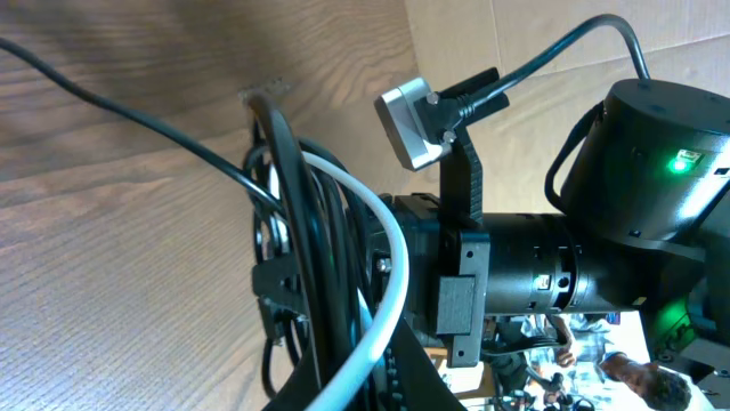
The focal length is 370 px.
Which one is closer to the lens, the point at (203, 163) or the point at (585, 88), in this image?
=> The point at (203, 163)
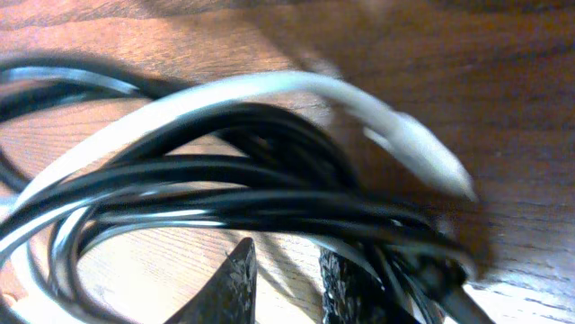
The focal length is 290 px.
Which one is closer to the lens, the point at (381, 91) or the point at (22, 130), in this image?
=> The point at (381, 91)
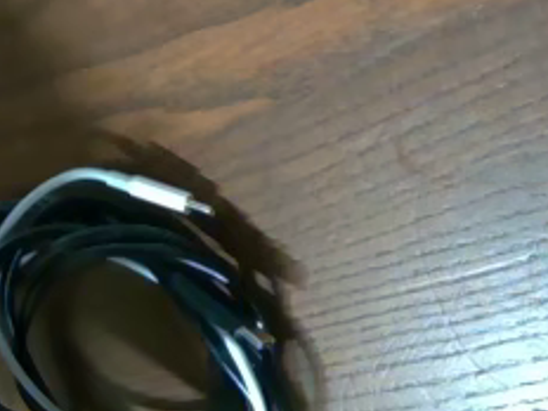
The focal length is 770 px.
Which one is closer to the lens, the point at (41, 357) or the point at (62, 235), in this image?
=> The point at (62, 235)
